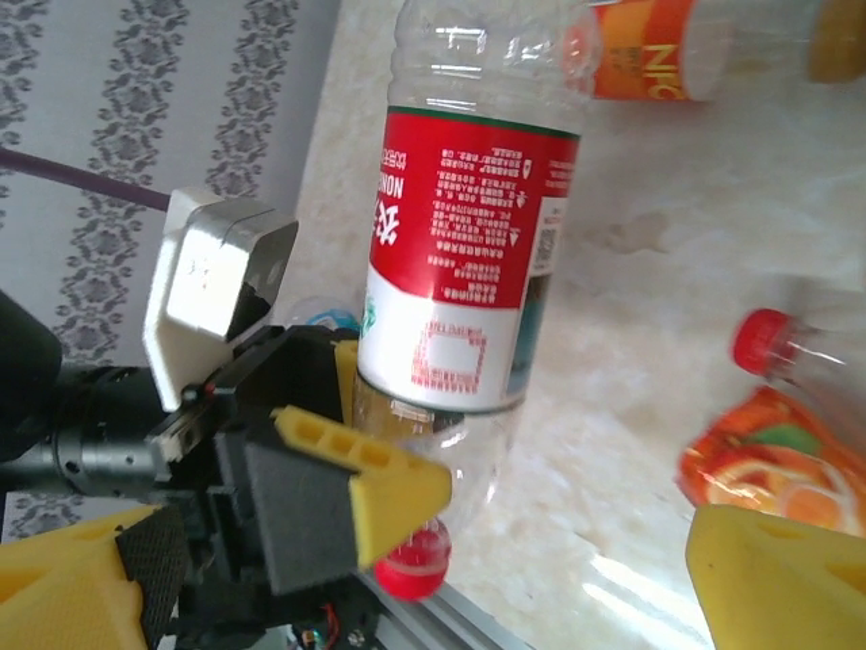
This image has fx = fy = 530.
Determine whether the red-labelled bottle at pixel <822, 362> lies to the left or right of the gripper fingers in image coordinates. right
If the red-and-white label at pixel <474, 188> had to go to where the red-labelled bottle at pixel <822, 362> is, what would the move be in the camera's left/right, up/down and forward/back directions? right by 154 mm; down by 54 mm; forward by 73 mm
